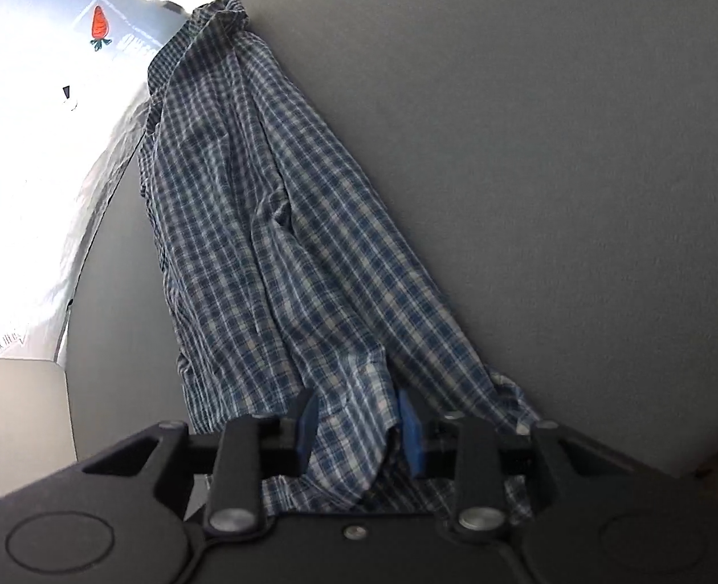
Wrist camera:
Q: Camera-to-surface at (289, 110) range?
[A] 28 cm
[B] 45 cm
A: [A] 28 cm
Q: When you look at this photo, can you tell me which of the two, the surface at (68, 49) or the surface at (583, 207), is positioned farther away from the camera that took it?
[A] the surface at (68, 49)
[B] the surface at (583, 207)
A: [A] the surface at (68, 49)
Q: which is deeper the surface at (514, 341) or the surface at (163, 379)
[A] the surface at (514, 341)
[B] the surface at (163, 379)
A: [B] the surface at (163, 379)
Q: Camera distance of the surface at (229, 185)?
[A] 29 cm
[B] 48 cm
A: [A] 29 cm
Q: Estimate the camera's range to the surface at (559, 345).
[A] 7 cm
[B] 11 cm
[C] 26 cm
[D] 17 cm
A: [D] 17 cm
